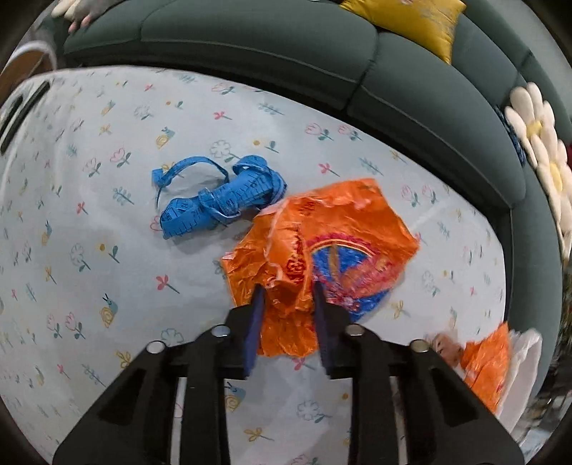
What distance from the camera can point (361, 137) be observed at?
17.9cm

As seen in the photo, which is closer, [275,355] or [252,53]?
[275,355]

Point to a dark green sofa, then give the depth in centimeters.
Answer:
[286,47], 38.2 centimeters

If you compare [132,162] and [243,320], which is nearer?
[243,320]

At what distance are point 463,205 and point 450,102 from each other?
42.6cm

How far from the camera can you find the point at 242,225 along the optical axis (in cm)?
13.7

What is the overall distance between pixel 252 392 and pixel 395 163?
0.703 feet

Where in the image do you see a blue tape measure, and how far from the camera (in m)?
[222,200], 0.118 m

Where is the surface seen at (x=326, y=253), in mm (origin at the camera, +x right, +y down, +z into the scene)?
(23, 12, 125)

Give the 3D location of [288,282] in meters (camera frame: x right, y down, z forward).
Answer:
(0.001, 0.024, 0.105)

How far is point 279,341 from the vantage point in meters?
0.111

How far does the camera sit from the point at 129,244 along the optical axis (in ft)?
0.388

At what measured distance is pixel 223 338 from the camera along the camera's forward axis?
72 mm

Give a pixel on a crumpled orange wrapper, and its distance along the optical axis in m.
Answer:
[336,243], 0.128 m

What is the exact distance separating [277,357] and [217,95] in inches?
8.37

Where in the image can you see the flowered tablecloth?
(89, 250)

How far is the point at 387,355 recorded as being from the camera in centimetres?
6.3

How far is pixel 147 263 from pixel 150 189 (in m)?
0.052

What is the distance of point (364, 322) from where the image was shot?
0.134 meters

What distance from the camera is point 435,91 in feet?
1.229

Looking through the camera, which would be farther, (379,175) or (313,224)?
(379,175)
